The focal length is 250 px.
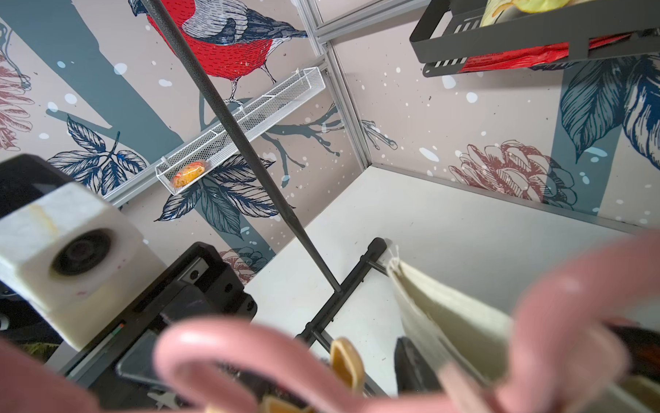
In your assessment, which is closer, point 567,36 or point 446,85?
point 567,36

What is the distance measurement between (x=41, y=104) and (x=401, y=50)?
736mm

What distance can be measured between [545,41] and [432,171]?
0.49m

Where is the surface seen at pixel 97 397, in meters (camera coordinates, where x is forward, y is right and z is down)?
(0.114, -0.106, 0.081)

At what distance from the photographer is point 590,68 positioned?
37.4 cm

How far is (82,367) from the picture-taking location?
11.9 cm

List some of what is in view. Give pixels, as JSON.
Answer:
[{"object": "peach clothespin", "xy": [346, 362]}, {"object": "canvas glove", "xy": [456, 320]}]

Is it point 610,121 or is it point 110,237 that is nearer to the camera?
point 110,237

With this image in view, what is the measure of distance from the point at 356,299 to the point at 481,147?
444mm

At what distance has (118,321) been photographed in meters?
0.14

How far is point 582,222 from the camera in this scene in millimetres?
452

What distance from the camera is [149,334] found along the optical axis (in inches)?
5.00

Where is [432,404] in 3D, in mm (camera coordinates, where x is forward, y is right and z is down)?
(63, 27, 48)

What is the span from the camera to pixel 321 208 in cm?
90.4

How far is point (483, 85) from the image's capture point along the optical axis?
0.50 metres

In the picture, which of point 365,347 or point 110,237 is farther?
point 365,347

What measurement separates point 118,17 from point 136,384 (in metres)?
0.65

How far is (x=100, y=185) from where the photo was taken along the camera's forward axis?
547 millimetres
